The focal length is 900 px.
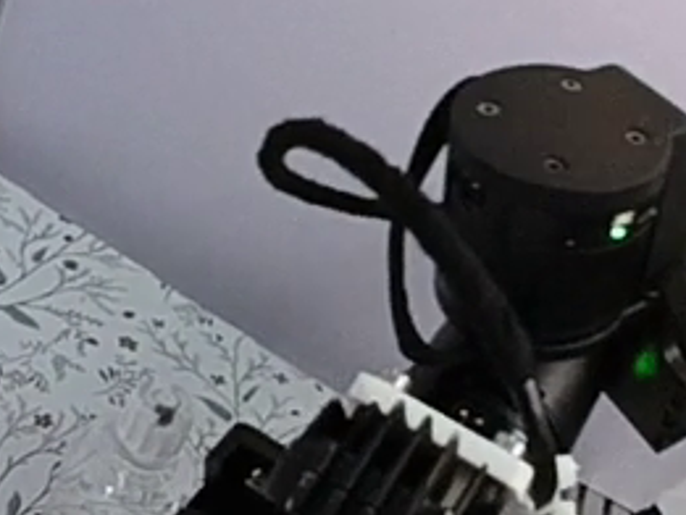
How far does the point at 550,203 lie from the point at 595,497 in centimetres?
68.5

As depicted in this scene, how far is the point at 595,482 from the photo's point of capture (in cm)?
82.8

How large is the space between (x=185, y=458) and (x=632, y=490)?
438 millimetres

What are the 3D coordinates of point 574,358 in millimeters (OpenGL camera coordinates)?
(62, -28, -236)

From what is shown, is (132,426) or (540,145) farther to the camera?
(132,426)

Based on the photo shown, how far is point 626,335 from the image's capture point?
10.55 inches

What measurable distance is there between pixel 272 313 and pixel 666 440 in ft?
1.995

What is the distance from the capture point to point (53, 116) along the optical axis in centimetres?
87.2

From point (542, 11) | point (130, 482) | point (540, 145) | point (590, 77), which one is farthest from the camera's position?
point (542, 11)

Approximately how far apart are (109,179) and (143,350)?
23.0 centimetres

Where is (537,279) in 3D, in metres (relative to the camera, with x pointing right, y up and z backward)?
(0.047, -0.006, -0.215)

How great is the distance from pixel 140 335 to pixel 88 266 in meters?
0.093

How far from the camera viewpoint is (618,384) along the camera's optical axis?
283 mm

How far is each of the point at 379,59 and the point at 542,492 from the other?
61.9 centimetres

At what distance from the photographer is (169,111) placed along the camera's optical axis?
0.825 m

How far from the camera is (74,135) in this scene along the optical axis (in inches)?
34.22

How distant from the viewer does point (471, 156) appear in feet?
0.686

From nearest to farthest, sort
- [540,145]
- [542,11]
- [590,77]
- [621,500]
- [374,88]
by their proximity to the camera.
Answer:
[540,145]
[590,77]
[542,11]
[374,88]
[621,500]

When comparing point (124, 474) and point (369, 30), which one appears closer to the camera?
point (124, 474)

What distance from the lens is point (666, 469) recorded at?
2.614 feet

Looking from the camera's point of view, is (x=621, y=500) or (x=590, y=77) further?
(x=621, y=500)

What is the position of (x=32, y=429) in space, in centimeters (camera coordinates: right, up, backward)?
(-21.3, -12.2, -59.0)

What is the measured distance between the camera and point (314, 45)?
2.480 ft
